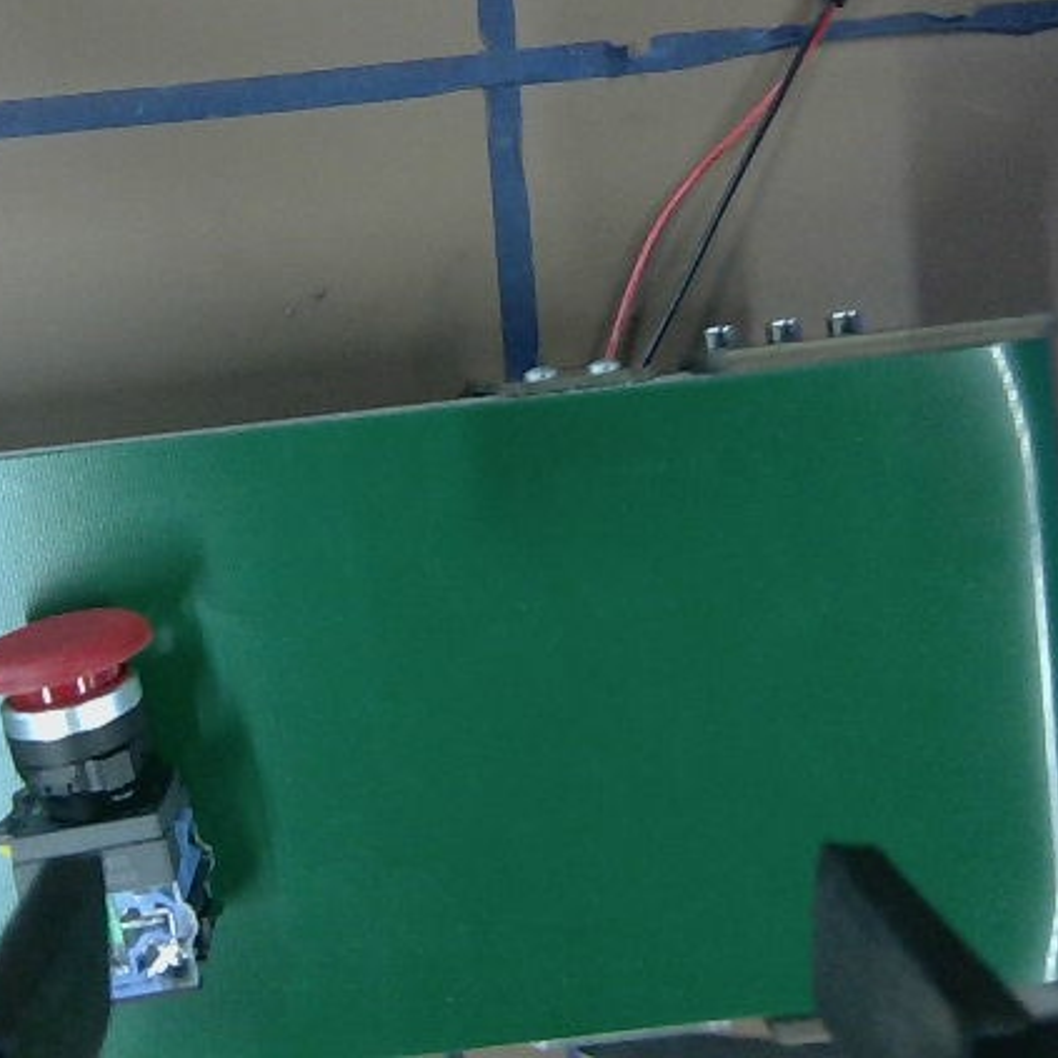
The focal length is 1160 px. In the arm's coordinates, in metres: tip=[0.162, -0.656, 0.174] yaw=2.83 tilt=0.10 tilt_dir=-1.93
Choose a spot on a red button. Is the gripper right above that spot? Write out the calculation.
Red button: at (66, 659)
Where the gripper would land: (419, 703)
Error right in the picture ≈ -0.074 m
Error up in the picture ≈ 0.016 m
Picture right, in the arm's axes = (cos(yaw), sin(yaw)) = (cos(2.83), sin(2.83)) = (-0.952, 0.307)
Picture up, in the arm's axes = (-sin(yaw), cos(yaw)) = (-0.307, -0.952)
Move = error right · picture right + error up · picture up = -0.074 · (-0.952, 0.307) + 0.016 · (-0.307, -0.952) = (0.066, -0.038) m
Target = tip + move = (0.162, -0.656) + (0.066, -0.038) = (0.228, -0.694) m
Distance to move = √(0.066² + (-0.038)²) = 0.076 m
Lined up (within 0.02 m)? 0.076 ≥ 0.02, so no
